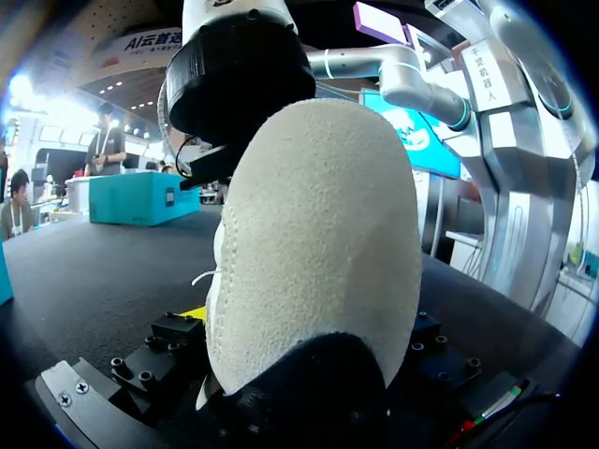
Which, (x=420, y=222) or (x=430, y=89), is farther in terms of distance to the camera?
(x=420, y=222)

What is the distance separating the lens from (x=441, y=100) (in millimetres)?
347

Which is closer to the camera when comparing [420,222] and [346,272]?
[346,272]

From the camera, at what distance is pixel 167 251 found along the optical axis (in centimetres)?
26.8

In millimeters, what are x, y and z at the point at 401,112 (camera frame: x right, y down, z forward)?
(903, -1019, 1347)

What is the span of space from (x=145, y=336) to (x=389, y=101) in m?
0.607

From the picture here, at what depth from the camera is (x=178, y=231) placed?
0.395 metres

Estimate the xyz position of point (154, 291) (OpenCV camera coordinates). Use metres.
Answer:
(-0.144, 0.063, 0.154)

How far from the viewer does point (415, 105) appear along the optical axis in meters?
0.373

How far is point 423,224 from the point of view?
5.930 feet

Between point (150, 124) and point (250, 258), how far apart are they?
22.806 ft

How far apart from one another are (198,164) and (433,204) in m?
2.178

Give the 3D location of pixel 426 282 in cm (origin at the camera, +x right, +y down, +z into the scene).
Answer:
(18.3, 7.6, 23.3)

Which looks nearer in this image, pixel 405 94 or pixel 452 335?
pixel 452 335

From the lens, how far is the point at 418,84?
328 millimetres

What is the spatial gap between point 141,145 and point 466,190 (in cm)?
736.9

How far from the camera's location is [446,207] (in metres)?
1.579

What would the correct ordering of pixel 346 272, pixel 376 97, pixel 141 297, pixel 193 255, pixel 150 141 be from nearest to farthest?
1. pixel 346 272
2. pixel 141 297
3. pixel 193 255
4. pixel 376 97
5. pixel 150 141

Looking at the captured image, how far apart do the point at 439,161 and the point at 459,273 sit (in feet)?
5.399

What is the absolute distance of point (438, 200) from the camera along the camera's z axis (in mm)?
1650

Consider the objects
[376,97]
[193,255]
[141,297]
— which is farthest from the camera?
[376,97]

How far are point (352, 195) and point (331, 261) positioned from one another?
0.017 m

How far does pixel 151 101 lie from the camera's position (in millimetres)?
4057
